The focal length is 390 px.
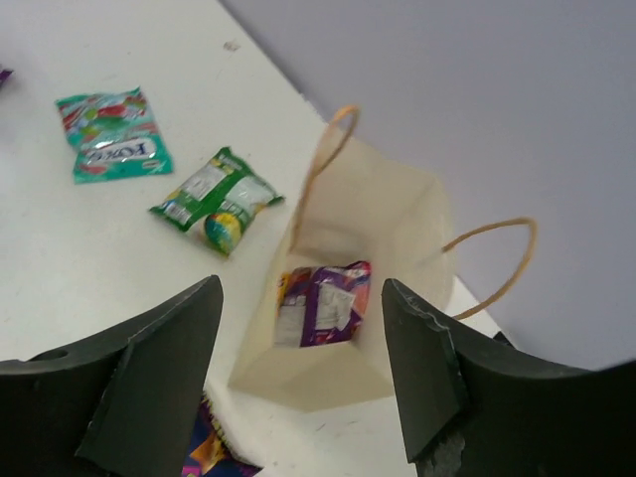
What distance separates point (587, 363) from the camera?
1.797 ft

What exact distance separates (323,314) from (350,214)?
122 mm

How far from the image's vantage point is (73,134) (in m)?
0.576

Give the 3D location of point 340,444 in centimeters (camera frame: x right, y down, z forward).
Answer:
(2.8, 25.5, 49.2)

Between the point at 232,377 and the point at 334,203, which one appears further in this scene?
the point at 232,377

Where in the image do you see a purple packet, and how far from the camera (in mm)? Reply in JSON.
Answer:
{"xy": [323, 303], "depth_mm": 462}

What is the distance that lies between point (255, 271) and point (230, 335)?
0.325 ft

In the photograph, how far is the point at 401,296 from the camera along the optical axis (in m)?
0.123

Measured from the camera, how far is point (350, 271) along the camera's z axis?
1.538 feet

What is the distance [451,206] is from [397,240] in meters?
0.237

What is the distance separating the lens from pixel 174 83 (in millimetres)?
686

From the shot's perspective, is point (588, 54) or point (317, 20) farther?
point (317, 20)

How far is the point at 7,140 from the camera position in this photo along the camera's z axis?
563mm

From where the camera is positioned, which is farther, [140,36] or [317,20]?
[140,36]

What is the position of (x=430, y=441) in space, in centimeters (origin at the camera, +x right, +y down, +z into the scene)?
(2.6, 4.6, 9.0)

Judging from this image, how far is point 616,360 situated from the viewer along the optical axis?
0.512 meters

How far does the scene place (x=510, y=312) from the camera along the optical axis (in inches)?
24.04

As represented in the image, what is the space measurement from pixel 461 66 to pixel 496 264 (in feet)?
0.952
